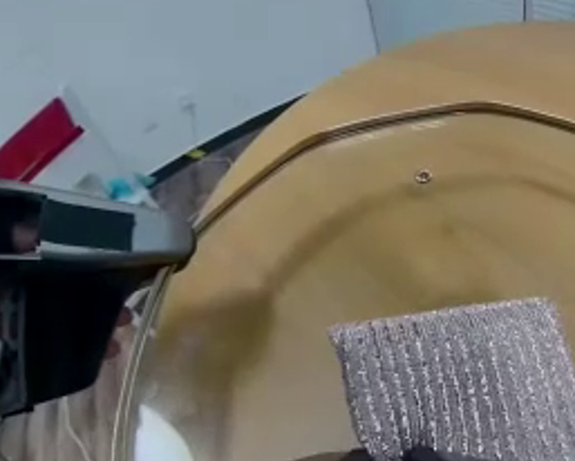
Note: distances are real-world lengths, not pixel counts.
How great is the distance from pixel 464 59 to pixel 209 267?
16.78 inches

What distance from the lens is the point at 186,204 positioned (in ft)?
6.257

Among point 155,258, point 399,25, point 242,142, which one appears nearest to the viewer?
point 155,258

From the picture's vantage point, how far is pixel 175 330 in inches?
10.03

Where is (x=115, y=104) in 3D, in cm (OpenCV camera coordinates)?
(-98.6, -71.4, 191.7)

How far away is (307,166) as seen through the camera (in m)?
0.339

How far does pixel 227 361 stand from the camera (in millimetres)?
214

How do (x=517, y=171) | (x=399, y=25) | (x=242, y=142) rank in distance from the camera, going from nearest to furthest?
(x=517, y=171), (x=399, y=25), (x=242, y=142)

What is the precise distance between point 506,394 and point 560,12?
1045 millimetres

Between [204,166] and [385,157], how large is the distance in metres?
1.944

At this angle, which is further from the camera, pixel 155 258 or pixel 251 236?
pixel 251 236

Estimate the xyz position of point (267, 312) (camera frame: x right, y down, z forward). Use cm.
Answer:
(-1.5, 5.5, 22.9)

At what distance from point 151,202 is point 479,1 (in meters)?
1.287

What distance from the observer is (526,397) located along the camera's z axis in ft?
0.279

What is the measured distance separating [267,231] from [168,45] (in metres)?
1.918

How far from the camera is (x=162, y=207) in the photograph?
6.594ft

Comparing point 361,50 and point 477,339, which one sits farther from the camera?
point 361,50

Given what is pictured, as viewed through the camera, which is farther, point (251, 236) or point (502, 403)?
point (251, 236)

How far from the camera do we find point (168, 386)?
220 mm

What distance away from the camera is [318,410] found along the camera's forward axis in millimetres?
165

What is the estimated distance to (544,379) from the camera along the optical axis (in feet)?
0.283

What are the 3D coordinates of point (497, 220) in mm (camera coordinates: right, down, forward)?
(142, -11, 203)

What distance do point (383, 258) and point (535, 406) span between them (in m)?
0.144
